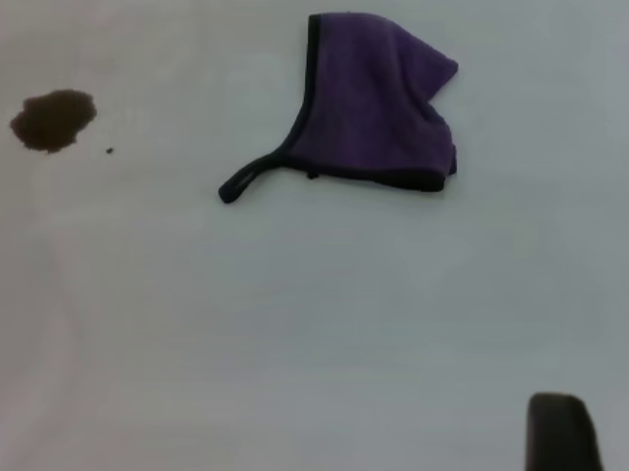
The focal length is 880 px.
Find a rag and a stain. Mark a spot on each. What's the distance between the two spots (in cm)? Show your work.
Rag: at (375, 106), depth ≈ 58.2 cm
Stain: at (54, 120), depth ≈ 58.3 cm
Offset across the image ≈ 21.1 cm
Depth offset = 58.3 - 58.2 = 0.1 cm
Distance = √(offset across the image² + depth offset²) = √(21.1² + 0.1²) = 21.1 cm
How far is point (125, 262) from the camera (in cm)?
52.9
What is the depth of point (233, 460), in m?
0.467
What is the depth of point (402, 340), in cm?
50.2
